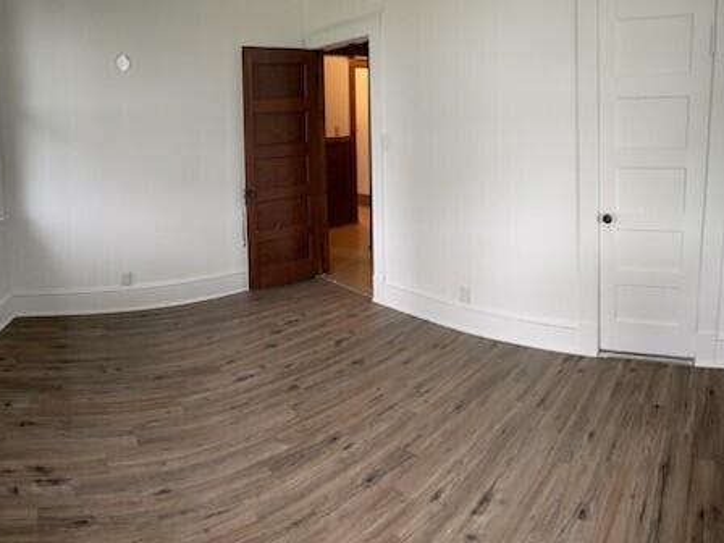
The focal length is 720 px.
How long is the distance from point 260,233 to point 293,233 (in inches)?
14.2

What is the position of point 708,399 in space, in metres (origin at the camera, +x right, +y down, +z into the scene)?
(1.87, 0.69, 3.95)

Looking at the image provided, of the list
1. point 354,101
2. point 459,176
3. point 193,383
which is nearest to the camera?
point 193,383

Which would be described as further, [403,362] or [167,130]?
[167,130]

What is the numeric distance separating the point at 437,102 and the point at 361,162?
5.41 m

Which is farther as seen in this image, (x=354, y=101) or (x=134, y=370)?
(x=354, y=101)

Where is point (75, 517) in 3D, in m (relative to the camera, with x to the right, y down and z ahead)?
(-1.16, 0.99, 2.85)

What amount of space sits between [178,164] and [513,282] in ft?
9.84

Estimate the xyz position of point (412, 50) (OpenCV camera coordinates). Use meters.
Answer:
(0.38, -1.65, 5.40)

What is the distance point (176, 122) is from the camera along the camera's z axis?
602 centimetres

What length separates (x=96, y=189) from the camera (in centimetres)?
579

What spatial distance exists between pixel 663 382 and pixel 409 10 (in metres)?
3.15

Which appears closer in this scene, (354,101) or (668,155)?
(668,155)

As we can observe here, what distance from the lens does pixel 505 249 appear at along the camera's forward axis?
499 cm

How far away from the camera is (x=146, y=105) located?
586cm

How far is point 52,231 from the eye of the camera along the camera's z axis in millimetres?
5710

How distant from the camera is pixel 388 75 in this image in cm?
565

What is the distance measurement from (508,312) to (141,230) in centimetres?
312

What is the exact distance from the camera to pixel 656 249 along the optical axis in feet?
14.7

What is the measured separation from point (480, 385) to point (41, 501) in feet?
7.95

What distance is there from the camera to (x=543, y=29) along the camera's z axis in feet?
15.0

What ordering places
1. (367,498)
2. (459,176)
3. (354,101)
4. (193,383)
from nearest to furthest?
(367,498), (193,383), (459,176), (354,101)

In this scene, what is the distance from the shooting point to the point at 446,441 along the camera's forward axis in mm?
3519
